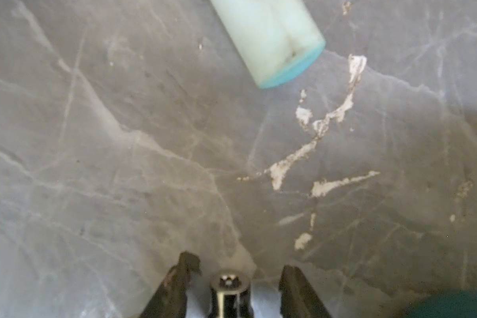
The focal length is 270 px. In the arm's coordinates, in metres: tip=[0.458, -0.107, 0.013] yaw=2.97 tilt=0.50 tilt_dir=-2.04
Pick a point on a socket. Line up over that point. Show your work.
Socket: pixel (230, 308)
Spot straight below the gripper: (230, 281)
Error right in the picture ~ -0.001 m
Error up in the picture ~ -0.003 m
Picture right, in the arm's axes = (cos(yaw), sin(yaw)) = (cos(2.97), sin(2.97)) = (-0.985, 0.171)
Picture up, in the arm's axes = (-sin(yaw), cos(yaw)) = (-0.171, -0.985)
Move = error right * picture right + error up * picture up = -0.001 * (-0.985, 0.171) + (-0.003) * (-0.171, -0.985) = (0.001, 0.003) m
Goal = tip + move = (0.458, -0.107) + (0.001, 0.003) = (0.459, -0.104) m
Distance to move = sqrt(0.001**2 + 0.003**2) = 0.003 m
Already lined up (within 0.02 m)? 0.003 < 0.02, so yes
